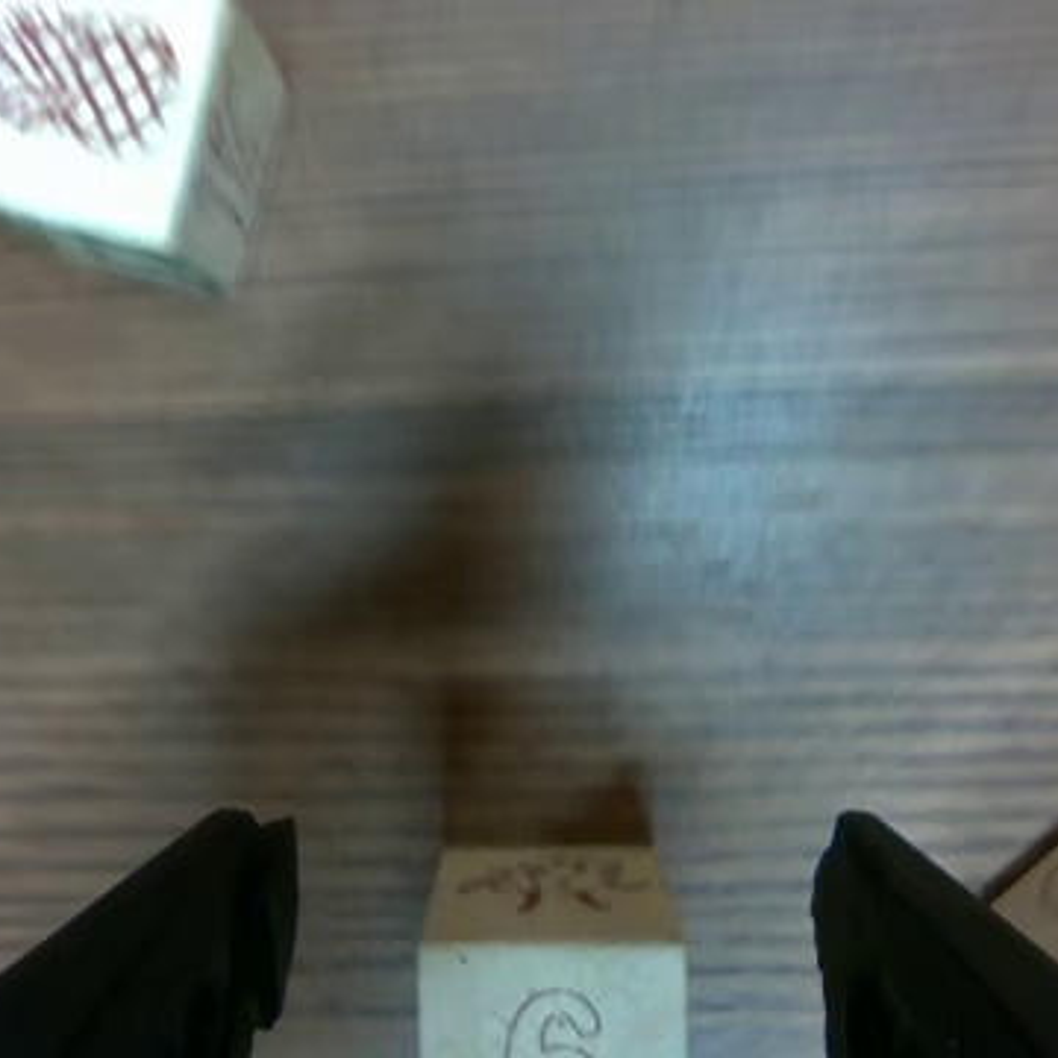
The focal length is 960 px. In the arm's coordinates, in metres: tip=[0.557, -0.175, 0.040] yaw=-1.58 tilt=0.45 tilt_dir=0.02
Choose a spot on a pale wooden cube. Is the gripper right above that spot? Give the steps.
Pale wooden cube: pixel (553, 950)
Where the gripper would land: (517, 764)
Offset right in the picture ≈ 0.004 m
Offset up in the picture ≈ -0.013 m
Picture right, in the arm's axes = (cos(yaw), sin(yaw)) = (cos(-1.58), sin(-1.58)) = (-0.009, -1.000)
Picture up, in the arm's axes = (-sin(yaw), cos(yaw)) = (1.000, -0.009)
Move = offset right × picture right + offset up × picture up = 0.004 × (-0.009, -1.000) + (-0.013) × (1.000, -0.009) = (-0.013, -0.004) m
Goal = tip + move = (0.557, -0.175) + (-0.013, -0.004) = (0.544, -0.179) m
Length of the move = √((-0.013)² + (-0.004)²) = 0.014 m
Lined up (within 0.02 m)? 0.014 < 0.02, so yes
